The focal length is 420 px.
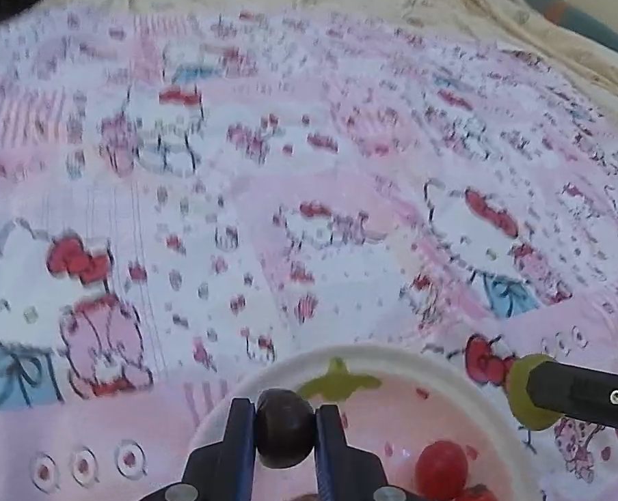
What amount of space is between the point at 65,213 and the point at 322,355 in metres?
0.191

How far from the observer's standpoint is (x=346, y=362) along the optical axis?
223 mm

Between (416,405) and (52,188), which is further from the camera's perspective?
(52,188)

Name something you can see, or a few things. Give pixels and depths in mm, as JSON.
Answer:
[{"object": "plate", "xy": [519, 471], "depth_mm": 197}, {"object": "dark grape", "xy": [284, 436], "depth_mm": 106}]

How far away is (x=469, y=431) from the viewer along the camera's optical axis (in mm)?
218

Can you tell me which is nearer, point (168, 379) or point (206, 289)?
point (168, 379)

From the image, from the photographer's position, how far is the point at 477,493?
178 mm

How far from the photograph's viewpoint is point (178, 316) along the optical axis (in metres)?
0.220

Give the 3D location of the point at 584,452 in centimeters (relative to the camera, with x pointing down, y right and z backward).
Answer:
(13.2, 19.7, -22.4)

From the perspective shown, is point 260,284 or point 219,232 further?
point 219,232

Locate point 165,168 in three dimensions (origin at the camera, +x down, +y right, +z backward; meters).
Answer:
(-0.064, -0.107, -0.302)

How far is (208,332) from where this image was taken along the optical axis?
0.719 feet

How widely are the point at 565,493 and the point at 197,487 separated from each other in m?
0.256

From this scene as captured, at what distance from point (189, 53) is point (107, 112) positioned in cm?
16.4

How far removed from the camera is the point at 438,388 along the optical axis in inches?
8.98

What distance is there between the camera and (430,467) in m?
0.191

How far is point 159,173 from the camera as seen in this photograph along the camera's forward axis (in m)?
0.298

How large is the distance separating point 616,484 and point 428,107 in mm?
419
